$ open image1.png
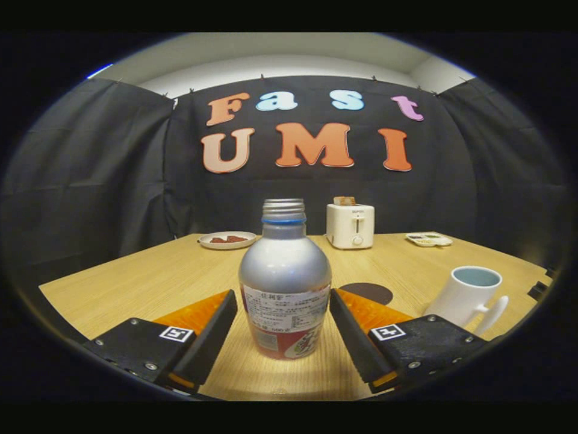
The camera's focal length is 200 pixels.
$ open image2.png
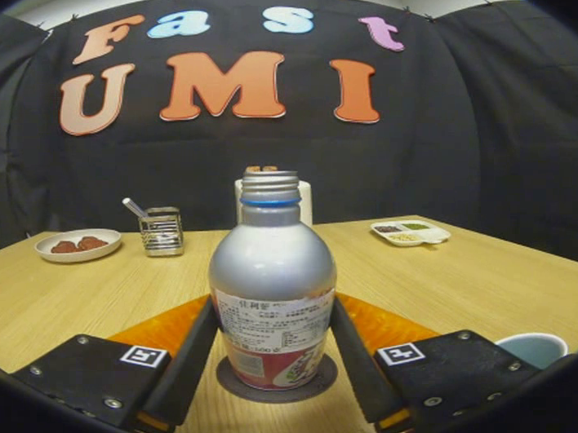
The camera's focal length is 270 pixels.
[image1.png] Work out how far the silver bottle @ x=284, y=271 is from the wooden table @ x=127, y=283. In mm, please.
Somewhere around 398 mm.
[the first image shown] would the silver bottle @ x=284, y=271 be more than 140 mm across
Nope
